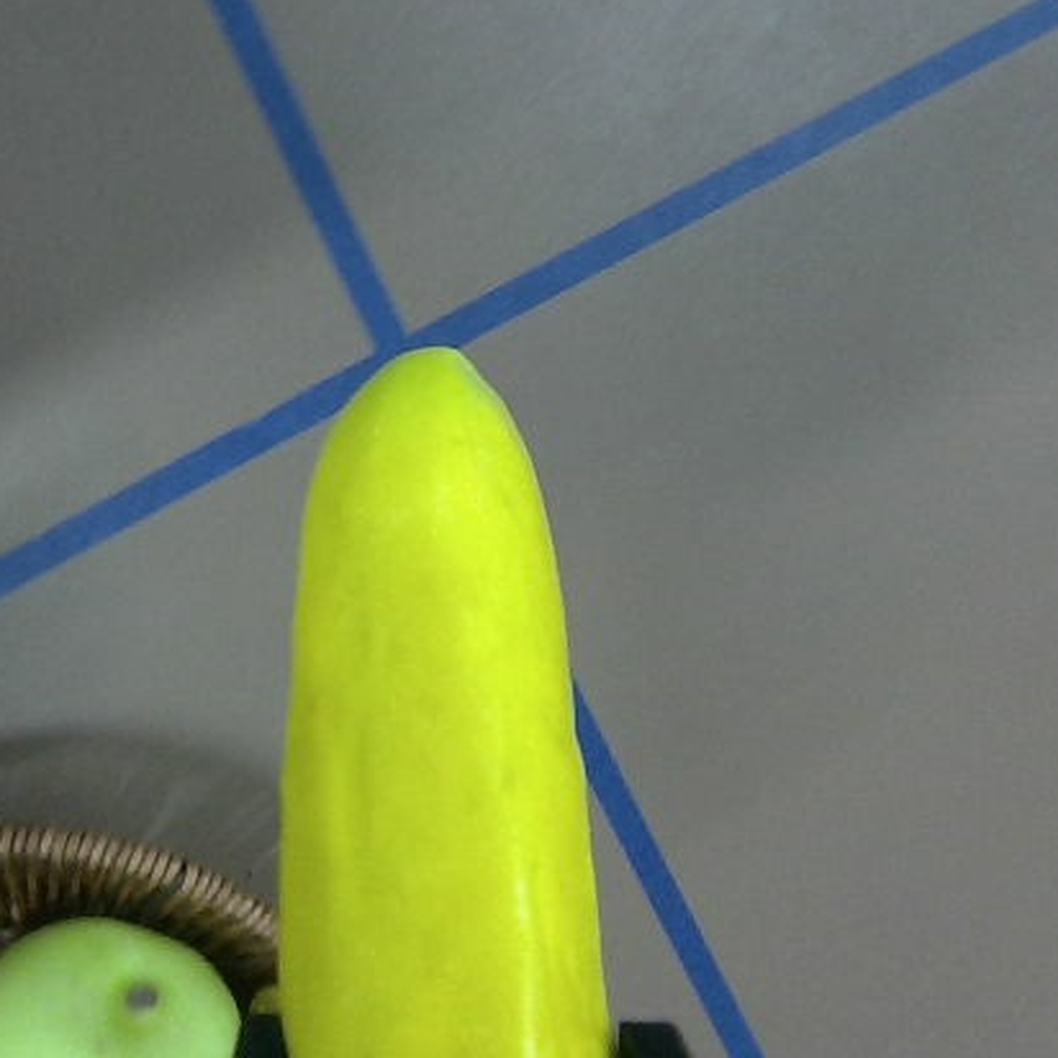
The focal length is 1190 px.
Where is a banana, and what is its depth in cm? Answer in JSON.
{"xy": [437, 864], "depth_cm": 13.9}
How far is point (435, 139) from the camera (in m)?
0.327
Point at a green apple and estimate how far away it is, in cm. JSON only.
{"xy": [93, 987], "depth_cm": 28.9}
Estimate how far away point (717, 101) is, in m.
0.338
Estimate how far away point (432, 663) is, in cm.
15.1
